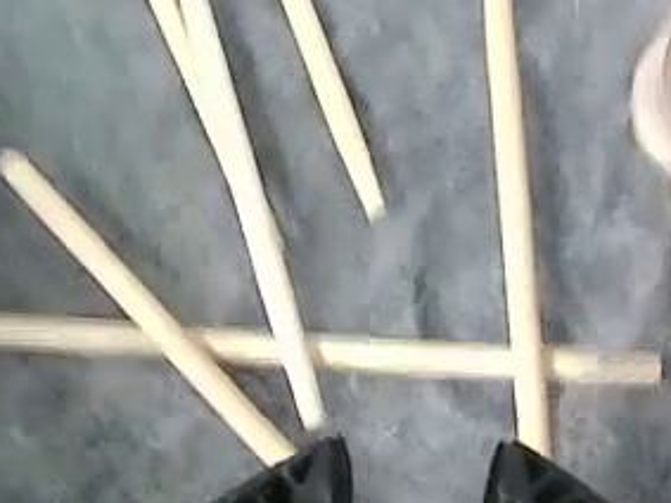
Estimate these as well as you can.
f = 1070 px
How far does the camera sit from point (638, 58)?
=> About 0.209m from the camera.
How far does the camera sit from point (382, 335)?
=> About 0.204m from the camera.
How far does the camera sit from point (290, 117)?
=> About 0.218m from the camera.
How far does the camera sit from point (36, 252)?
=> About 0.219m from the camera.
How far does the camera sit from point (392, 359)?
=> About 0.202m from the camera.
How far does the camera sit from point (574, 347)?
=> About 0.198m from the camera.
